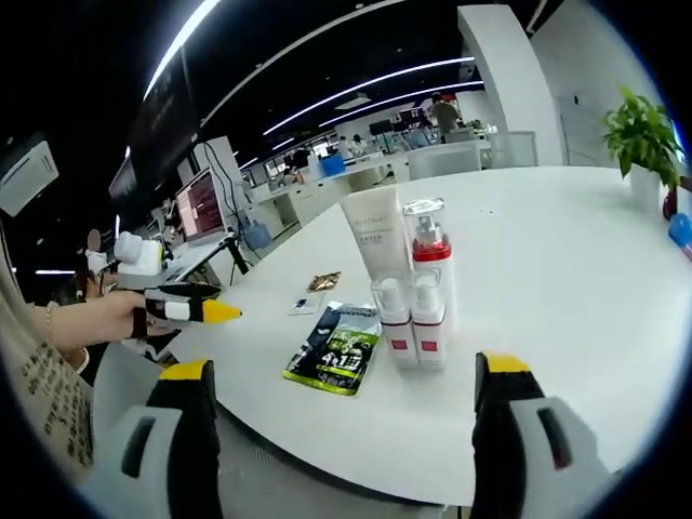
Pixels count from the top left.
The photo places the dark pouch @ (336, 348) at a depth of 29 cm.
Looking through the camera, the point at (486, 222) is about 46 cm away.
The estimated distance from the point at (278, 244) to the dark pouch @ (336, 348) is 324 cm.
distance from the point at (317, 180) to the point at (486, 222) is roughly 271 cm
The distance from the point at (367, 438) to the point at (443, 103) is 428 cm.
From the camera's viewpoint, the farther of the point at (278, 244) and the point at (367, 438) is the point at (278, 244).
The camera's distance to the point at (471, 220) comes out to 49 cm.
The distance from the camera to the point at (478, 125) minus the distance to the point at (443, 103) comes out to 47 cm.
